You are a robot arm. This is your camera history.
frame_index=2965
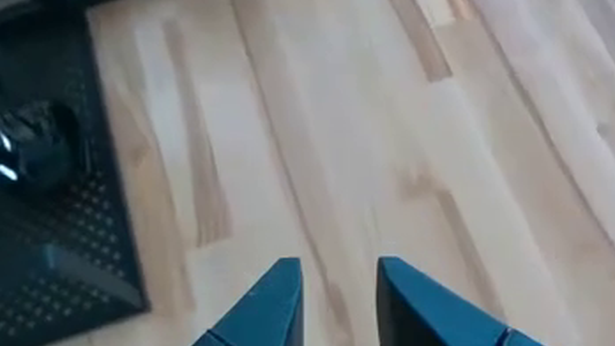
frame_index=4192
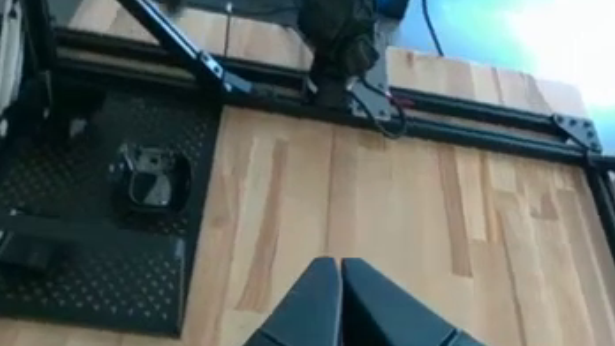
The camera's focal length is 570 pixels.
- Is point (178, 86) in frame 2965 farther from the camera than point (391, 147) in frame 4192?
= no
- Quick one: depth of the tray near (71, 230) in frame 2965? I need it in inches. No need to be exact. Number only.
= 19
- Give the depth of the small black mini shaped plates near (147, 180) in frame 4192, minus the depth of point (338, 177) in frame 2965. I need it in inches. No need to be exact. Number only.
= 5
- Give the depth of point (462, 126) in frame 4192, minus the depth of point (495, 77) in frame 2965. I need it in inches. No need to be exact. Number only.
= 11
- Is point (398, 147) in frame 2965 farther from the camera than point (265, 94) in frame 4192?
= no
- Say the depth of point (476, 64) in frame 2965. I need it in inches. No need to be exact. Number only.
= 20
